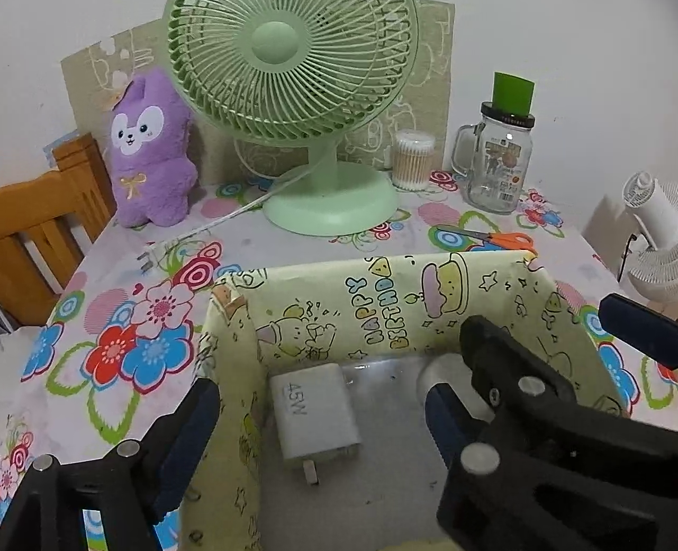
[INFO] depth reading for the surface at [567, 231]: 38.2 centimetres
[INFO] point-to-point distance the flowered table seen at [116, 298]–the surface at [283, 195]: 23.4 centimetres
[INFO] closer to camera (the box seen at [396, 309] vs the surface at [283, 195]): the box seen at [396, 309]
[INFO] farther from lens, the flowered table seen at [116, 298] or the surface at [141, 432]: the flowered table seen at [116, 298]
